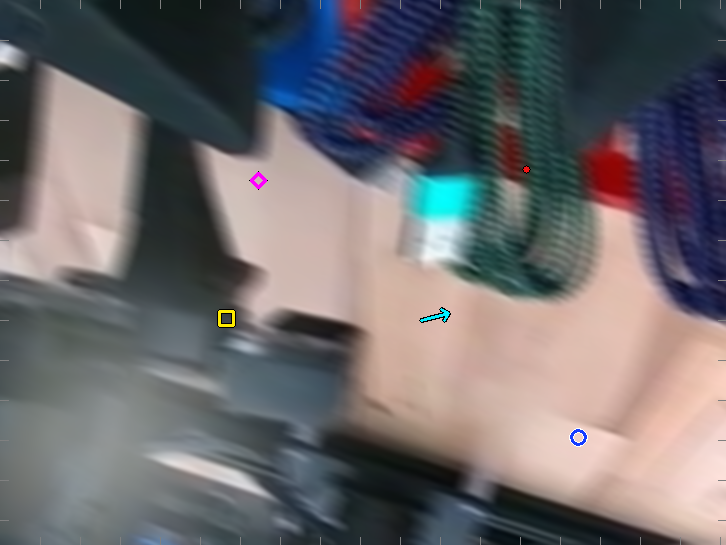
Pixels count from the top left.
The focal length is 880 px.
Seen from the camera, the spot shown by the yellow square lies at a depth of 252 millimeters.
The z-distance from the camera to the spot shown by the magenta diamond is 348 millimeters.
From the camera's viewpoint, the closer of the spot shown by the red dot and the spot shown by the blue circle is the spot shown by the red dot.
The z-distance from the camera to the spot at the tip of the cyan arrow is 381 millimeters.
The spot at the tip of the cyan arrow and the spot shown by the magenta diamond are 99 millimeters apart.
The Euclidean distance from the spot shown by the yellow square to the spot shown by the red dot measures 103 millimeters.
